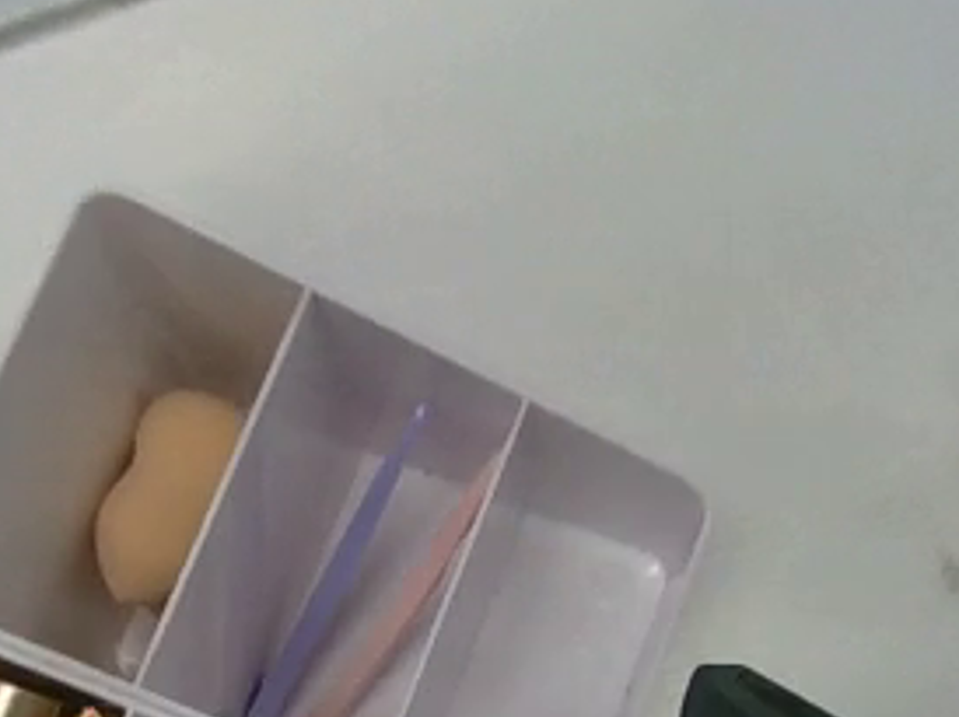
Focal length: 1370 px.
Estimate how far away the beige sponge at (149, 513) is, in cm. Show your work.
Actual span ~ 5.6 cm
Edges: (110, 597), (207, 392)
Span in pixels = sqrt((207 - 110)**2 + (597 - 392)**2) = 227 px
Depth = focal length * actual span / span in pixels = 1370 * 5.6 / 227 = 33.8 cm
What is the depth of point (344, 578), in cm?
38.5
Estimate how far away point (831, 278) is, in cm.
39.3
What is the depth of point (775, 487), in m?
0.383
